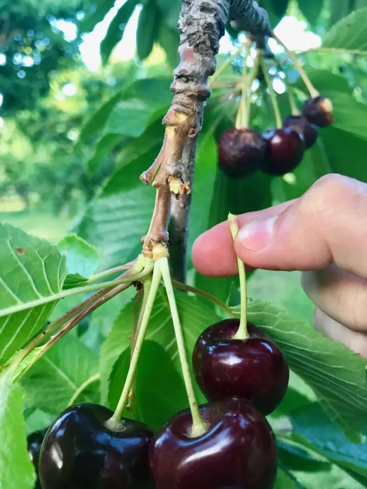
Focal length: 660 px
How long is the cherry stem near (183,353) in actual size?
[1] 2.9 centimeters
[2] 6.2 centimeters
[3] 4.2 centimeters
3
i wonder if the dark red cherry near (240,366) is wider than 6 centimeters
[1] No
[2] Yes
1
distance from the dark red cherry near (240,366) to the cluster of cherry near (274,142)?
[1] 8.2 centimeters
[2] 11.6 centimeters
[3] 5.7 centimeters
2
